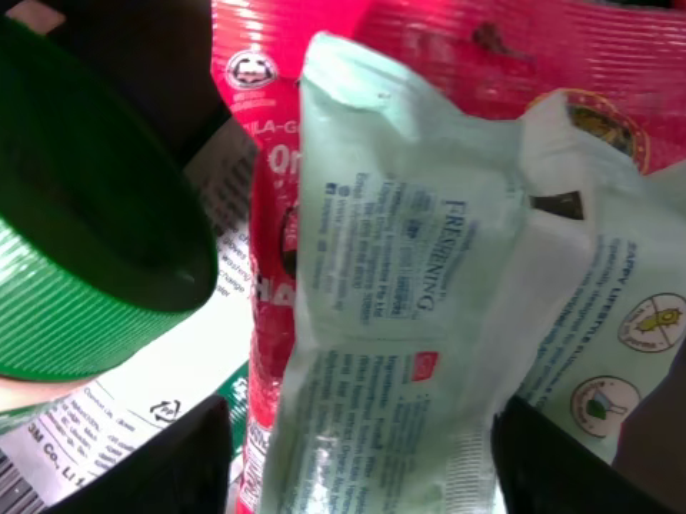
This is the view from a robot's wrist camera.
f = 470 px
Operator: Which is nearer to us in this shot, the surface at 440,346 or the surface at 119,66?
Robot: surface at 440,346
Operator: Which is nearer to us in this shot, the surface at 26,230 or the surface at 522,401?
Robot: surface at 26,230
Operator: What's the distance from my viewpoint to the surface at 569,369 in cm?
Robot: 8.2
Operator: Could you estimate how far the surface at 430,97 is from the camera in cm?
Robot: 7.4
